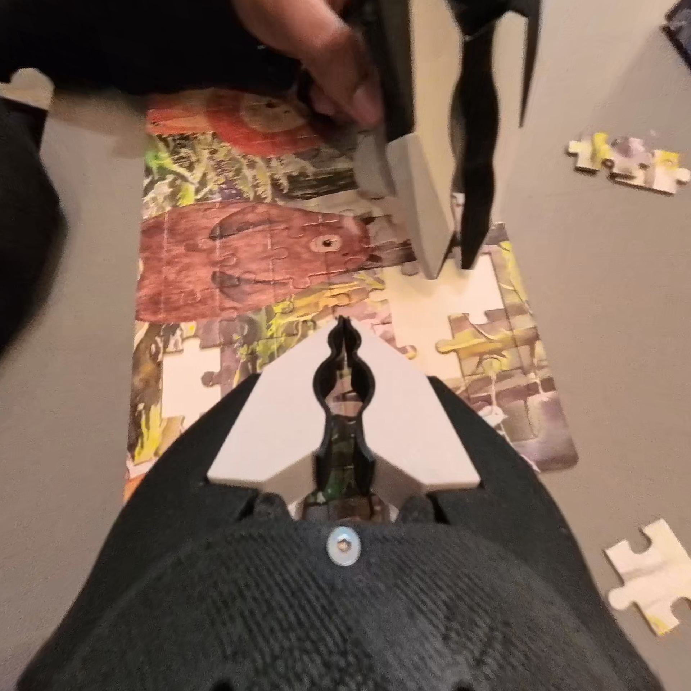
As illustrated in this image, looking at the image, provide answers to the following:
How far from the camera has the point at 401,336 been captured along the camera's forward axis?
15.7 cm

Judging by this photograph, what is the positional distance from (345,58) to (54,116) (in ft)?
0.75

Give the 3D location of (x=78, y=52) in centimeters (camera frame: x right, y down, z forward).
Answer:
(-17.4, -19.1, 18.9)

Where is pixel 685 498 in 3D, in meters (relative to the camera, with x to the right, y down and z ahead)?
(0.156, 0.070, 0.133)

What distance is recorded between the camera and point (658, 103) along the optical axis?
0.638 ft

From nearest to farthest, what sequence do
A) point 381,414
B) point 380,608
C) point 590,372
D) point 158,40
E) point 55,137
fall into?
point 380,608
point 381,414
point 590,372
point 158,40
point 55,137

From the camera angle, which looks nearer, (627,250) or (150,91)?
(627,250)

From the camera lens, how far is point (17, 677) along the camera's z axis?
0.402 ft

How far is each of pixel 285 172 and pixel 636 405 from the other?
0.773ft

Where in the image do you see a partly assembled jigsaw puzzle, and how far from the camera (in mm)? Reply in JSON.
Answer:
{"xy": [254, 258], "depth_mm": 171}

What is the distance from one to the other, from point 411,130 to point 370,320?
85 mm

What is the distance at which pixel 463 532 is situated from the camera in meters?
0.05

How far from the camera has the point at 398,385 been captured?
0.09 m

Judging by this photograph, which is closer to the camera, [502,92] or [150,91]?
[502,92]

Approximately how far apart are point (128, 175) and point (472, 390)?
0.25m

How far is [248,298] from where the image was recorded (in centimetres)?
16.4

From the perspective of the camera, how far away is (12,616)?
0.13 m

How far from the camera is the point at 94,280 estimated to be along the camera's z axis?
170 millimetres
